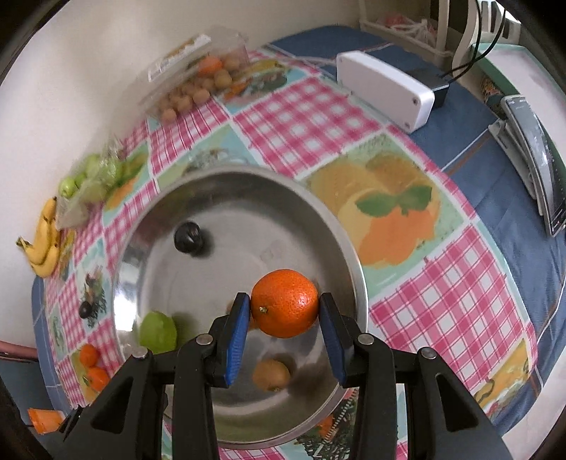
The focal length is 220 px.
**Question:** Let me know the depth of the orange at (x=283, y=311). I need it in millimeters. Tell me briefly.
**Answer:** Its depth is about 108 mm.

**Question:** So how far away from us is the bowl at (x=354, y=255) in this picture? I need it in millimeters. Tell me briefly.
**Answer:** I'd estimate 123 mm.

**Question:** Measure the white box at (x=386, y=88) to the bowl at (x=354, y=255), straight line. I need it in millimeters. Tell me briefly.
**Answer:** About 169 mm.

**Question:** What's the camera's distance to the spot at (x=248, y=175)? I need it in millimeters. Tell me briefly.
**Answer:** Roughly 160 mm.

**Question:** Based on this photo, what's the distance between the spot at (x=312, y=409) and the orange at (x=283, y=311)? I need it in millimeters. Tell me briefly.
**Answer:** Best guess: 73 mm.

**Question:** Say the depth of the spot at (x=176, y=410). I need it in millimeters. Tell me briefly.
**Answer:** Its depth is about 41 mm.

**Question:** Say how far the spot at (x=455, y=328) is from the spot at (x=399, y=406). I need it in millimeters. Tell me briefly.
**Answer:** Roughly 73 mm.

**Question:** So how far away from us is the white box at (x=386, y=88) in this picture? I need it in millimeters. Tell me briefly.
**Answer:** I'd say 152 mm.

